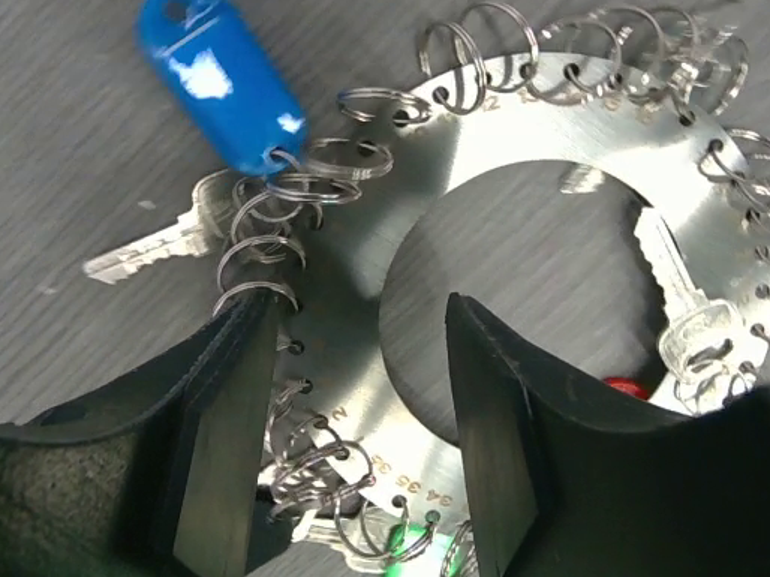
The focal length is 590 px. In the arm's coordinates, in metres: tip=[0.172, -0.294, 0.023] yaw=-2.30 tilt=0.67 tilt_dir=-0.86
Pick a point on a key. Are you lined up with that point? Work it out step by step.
Key: pixel (202, 224)
Spot straight below the gripper: (356, 295)
Error right in the picture ≈ -0.039 m
Error up in the picture ≈ 0.020 m
Picture right, in the arm's axes = (cos(yaw), sin(yaw)) = (cos(-2.30), sin(-2.30)) = (-0.666, -0.746)
Picture up, in the arm's axes = (-sin(yaw), cos(yaw)) = (0.746, -0.666)
Move = error right × picture right + error up × picture up = -0.039 × (-0.666, -0.746) + 0.020 × (0.746, -0.666) = (0.041, 0.016) m
Target = tip + move = (0.172, -0.294) + (0.041, 0.016) = (0.213, -0.278) m
Distance to move = √(0.041² + 0.016²) = 0.044 m
Lined up (within 0.02 m)? 0.044 ≥ 0.02, so no
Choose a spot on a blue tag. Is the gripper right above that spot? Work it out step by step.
Blue tag: pixel (199, 44)
Spot straight below the gripper: (356, 295)
Error right in the picture ≈ -0.036 m
Error up in the picture ≈ 0.063 m
Picture right, in the arm's axes = (cos(yaw), sin(yaw)) = (cos(-2.30), sin(-2.30)) = (-0.666, -0.746)
Picture up, in the arm's axes = (-sin(yaw), cos(yaw)) = (0.746, -0.666)
Move = error right × picture right + error up × picture up = -0.036 × (-0.666, -0.746) + 0.063 × (0.746, -0.666) = (0.071, -0.015) m
Target = tip + move = (0.172, -0.294) + (0.071, -0.015) = (0.243, -0.309) m
Distance to move = √(0.071² + (-0.015)²) = 0.073 m
Lined up (within 0.02 m)? 0.073 ≥ 0.02, so no
